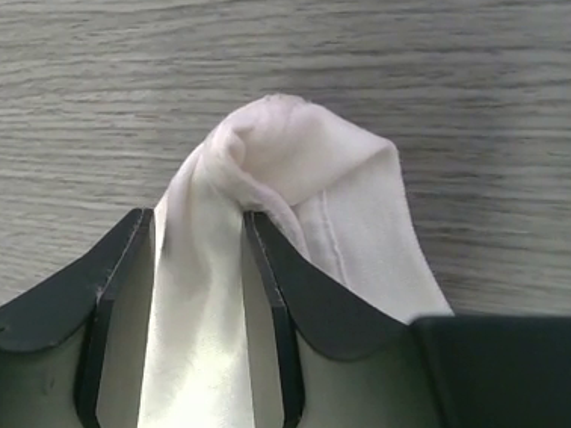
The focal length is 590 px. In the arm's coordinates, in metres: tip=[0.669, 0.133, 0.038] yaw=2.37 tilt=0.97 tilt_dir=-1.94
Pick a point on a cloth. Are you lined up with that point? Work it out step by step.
Cloth: at (286, 158)
Where the gripper would land if lowered straight down: (196, 220)
Gap right in the image ≈ 0.023 m
Gap up in the image ≈ 0.017 m
Image right, in the arm's axes = (cos(yaw), sin(yaw)) = (cos(2.37), sin(2.37)) = (-0.717, 0.697)
Image up, in the arm's axes = (-sin(yaw), cos(yaw)) = (-0.697, -0.717)
Move = gap right * image right + gap up * image up = 0.023 * (-0.717, 0.697) + 0.017 * (-0.697, -0.717) = (-0.028, 0.004) m
New position = tip + move = (0.669, 0.133) + (-0.028, 0.004) = (0.641, 0.137) m
Distance to move = sqrt((-0.028)^2 + 0.004^2) = 0.028 m
Lined up (within 0.02 m)? 0.028 >= 0.02, so no
